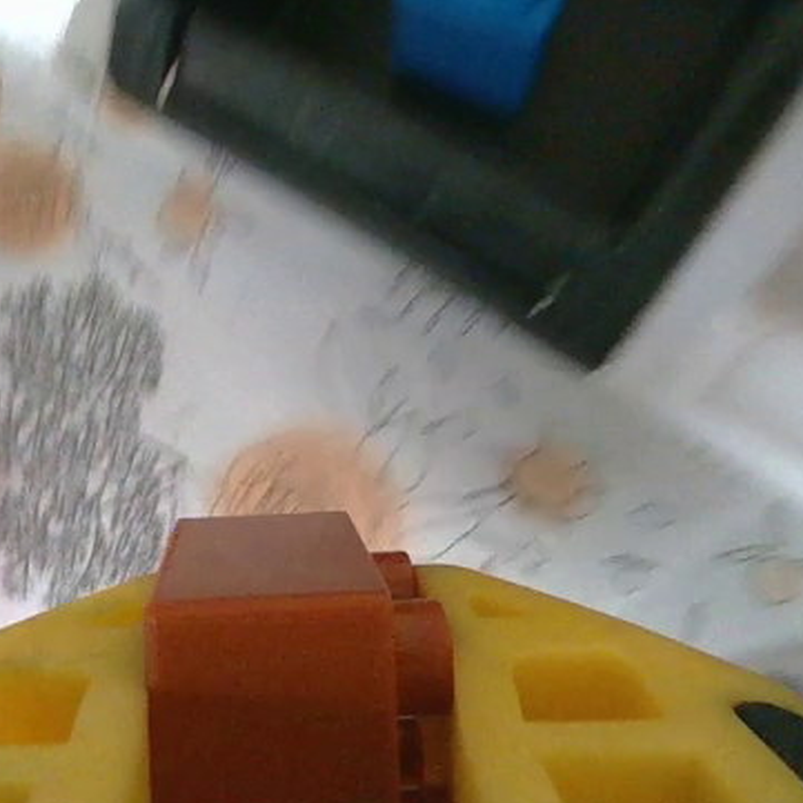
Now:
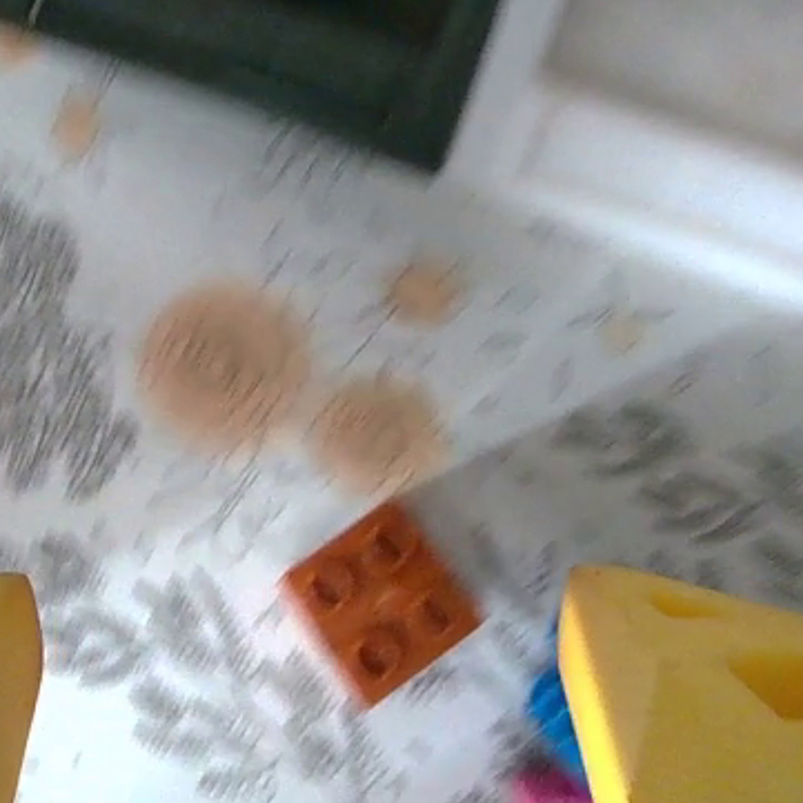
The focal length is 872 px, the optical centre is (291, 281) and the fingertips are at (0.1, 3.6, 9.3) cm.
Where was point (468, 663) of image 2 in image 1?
out of view
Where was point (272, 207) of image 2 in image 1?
[388, 350]
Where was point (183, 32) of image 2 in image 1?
[324, 152]
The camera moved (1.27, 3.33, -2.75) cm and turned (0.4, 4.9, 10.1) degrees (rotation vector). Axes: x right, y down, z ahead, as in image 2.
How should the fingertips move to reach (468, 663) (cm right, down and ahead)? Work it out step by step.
In image 1: out of view, so can't triangulate
Estimated depth ≈ 19.3 cm
Right of the camera = (x - centre x) · depth / focal length = (468 - 291) · 19.3 / 872 = 3.9 cm
Down from the camera = (y - centre y) · depth / focal length = (663 - 281) · 19.3 / 872 = 8.5 cm
From the fingertips = (right, down, depth) - fingertips = (3.9, 8.5, 19.3) - (0.1, 3.6, 9.3) = (3.8, 4.9, 10.0) cm
Between the fingers? no
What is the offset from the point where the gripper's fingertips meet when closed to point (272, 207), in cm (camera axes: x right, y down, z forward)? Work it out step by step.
In image 1: (388, 350)
Lens distortion: small
With the camera's turn undone = (388, 350) rotated by (-0.4, -4.9, -10.1) degrees = (324, 344)
Parallax in y = 344 - 207 = 137 px
Pixels from centre = 344 - 281 = 63 px
Depth = (focal length · move down - pixels from centre · move ahead) / parallax = (872 · 3.33 - 63 · (-2.75)) / 137 = (2903.76 - (-173.25)) / 137 = 3077.01 / 137 = 22.5 cm
Right of the camera = (x - centre x) · depth / focal length = (272 - 291) · 22.5 / 872 = -0.5 cm
Down from the camera = (y - centre y) · depth / focal length = (207 - 281) · 22.5 / 872 = -1.9 cm
From the fingertips = (right, down, depth) - fingertips = (-0.5, -1.9, 22.5) - (0.1, 3.6, 9.3) = (-0.6, -5.5, 13.2) cm
Between the fingers? no
